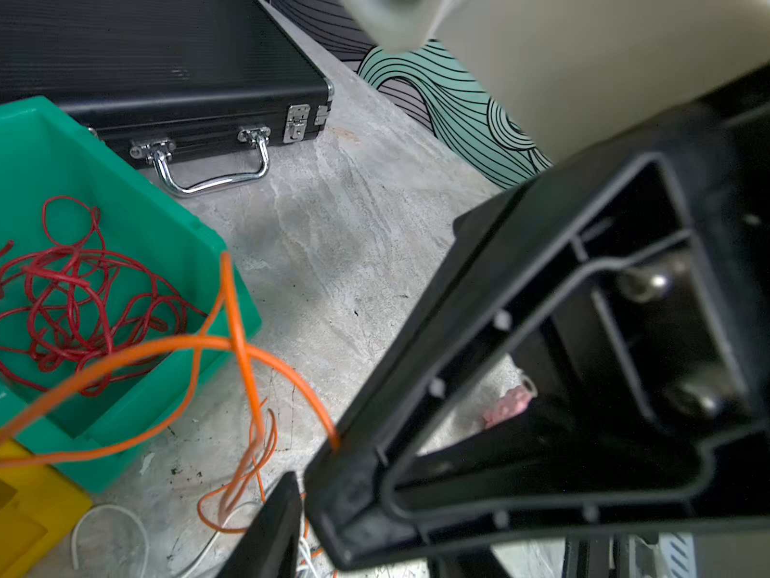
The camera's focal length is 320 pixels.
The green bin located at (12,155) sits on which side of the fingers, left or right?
left
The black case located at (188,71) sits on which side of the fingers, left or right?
left
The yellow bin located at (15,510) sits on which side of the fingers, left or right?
left
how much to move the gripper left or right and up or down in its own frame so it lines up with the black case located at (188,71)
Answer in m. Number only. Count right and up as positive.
-0.144, 0.126
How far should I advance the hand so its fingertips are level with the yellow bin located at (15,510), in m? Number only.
0.023
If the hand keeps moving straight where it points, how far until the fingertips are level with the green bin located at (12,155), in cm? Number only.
14.9
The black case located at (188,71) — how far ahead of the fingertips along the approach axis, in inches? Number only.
10.8
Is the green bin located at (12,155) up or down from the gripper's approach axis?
up
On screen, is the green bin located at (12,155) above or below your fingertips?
above
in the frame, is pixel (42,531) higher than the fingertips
no
